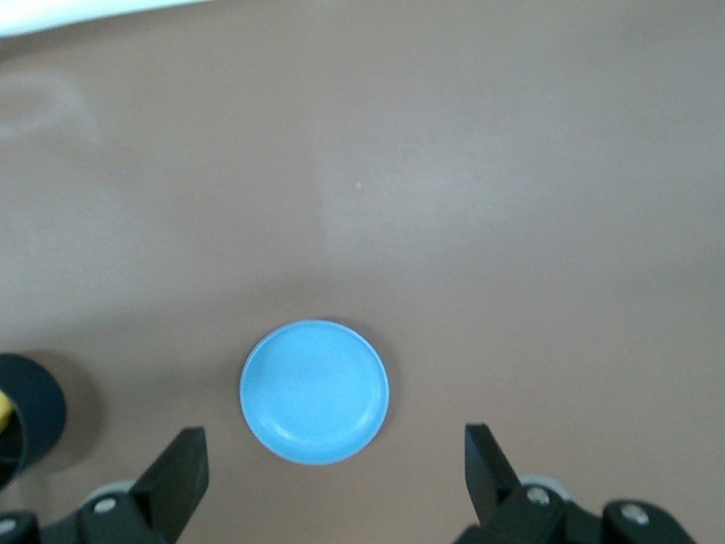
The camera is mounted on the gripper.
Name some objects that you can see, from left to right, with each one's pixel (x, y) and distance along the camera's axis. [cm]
1. dark blue cup: [36, 424]; 54.1 cm
2. blue plate: [315, 392]; 60.1 cm

